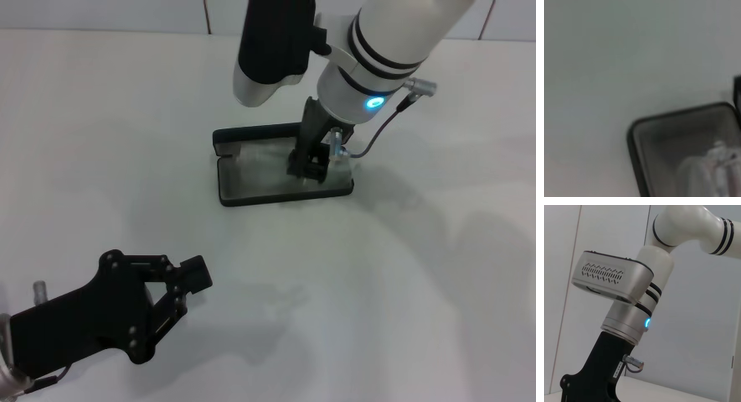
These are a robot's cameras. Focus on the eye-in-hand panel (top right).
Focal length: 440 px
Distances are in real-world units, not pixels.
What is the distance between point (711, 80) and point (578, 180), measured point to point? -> 105 mm
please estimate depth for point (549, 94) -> 263 mm
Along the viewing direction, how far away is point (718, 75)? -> 288 mm
